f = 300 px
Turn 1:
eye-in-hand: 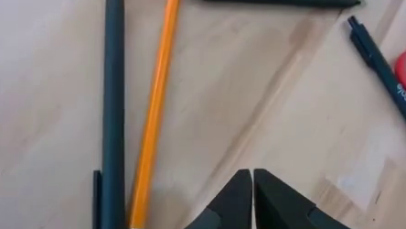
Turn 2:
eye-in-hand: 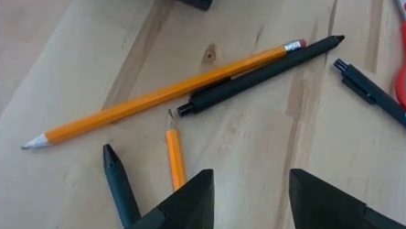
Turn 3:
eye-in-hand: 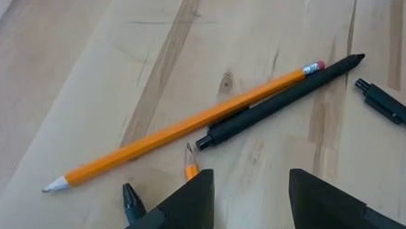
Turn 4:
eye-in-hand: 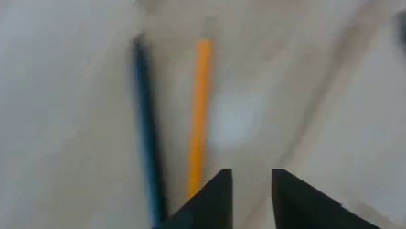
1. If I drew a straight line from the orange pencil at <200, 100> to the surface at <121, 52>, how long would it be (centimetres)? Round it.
Roughly 5 cm in a straight line.
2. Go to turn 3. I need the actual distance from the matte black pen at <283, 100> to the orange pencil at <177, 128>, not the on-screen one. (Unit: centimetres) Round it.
Looks like 7 cm.
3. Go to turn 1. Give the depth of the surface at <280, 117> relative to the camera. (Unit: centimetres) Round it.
Close to 18 cm.
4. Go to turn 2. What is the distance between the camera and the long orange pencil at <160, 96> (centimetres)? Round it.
That's 18 cm.
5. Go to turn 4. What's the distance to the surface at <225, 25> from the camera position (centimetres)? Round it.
About 17 cm from the camera.
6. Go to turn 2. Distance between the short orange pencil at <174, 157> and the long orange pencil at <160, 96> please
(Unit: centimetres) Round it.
roughly 4 cm
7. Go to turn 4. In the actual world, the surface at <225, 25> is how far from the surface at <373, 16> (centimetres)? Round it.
10 cm or so.
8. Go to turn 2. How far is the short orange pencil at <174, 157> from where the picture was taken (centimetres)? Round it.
About 17 cm from the camera.
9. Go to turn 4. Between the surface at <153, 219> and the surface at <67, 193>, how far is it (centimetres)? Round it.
It's about 5 cm.
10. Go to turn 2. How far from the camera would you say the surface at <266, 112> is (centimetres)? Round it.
19 cm, roughly.
